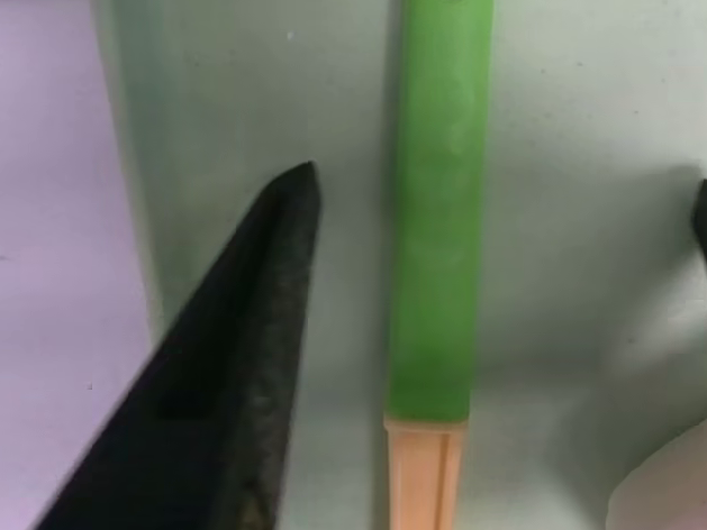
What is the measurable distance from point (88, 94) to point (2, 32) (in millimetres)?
18

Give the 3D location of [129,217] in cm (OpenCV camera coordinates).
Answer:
(-4.0, -0.9, 13.8)

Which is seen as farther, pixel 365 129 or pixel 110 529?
pixel 365 129

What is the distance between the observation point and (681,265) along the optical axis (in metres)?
0.125

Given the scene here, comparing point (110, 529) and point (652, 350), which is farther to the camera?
point (652, 350)

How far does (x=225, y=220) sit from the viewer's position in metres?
0.133

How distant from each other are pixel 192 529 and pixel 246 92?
7.9 centimetres

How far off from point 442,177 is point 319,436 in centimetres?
5.5

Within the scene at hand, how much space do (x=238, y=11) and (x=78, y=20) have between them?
0.095 ft

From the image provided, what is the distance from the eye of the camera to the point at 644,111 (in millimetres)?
120

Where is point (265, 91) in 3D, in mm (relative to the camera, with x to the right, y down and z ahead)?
(-15, -30, 127)

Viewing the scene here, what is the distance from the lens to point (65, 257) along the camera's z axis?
0.141 m

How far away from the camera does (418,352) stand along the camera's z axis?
0.416ft

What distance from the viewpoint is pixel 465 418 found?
12.9cm

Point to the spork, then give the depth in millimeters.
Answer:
[437, 185], 120 millimeters

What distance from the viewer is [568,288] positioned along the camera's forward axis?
0.128 m

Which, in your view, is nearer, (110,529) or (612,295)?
(110,529)

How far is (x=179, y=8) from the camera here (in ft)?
0.412
